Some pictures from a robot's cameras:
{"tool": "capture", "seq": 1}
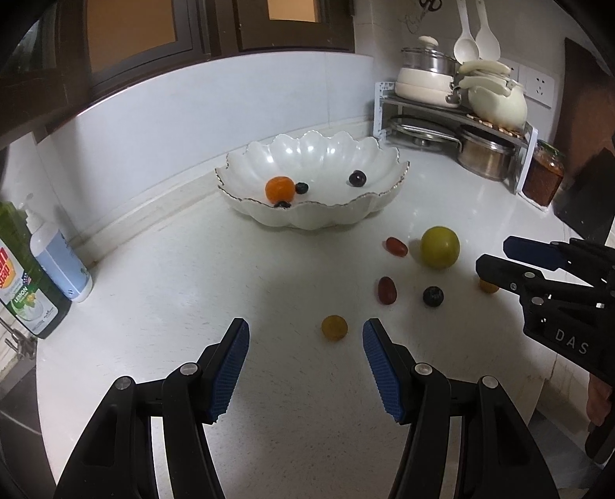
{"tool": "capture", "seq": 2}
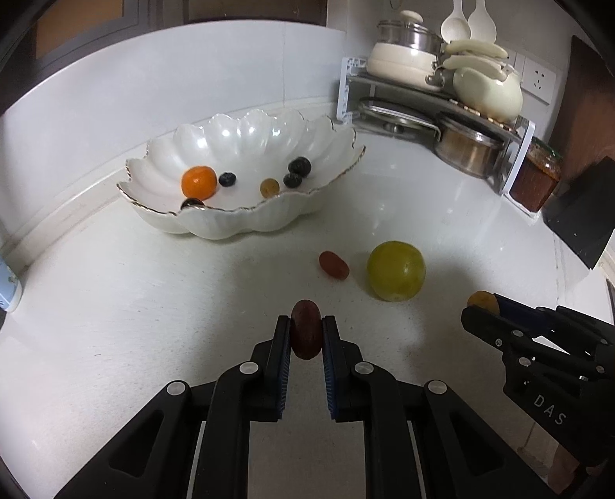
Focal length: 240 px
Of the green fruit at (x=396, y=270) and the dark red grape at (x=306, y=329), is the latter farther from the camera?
No

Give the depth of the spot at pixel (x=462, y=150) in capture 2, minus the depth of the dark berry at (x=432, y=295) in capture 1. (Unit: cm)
15.8 cm

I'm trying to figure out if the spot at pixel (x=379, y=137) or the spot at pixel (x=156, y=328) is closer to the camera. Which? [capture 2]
The spot at pixel (x=156, y=328)

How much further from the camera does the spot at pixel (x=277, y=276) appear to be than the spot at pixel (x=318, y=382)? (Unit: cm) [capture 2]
6.1 cm

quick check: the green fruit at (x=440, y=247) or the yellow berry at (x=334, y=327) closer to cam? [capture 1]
The yellow berry

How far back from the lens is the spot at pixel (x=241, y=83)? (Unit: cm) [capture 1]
35.3 cm

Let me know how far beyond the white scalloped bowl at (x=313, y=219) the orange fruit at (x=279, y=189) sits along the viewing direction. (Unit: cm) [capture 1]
7.6 cm

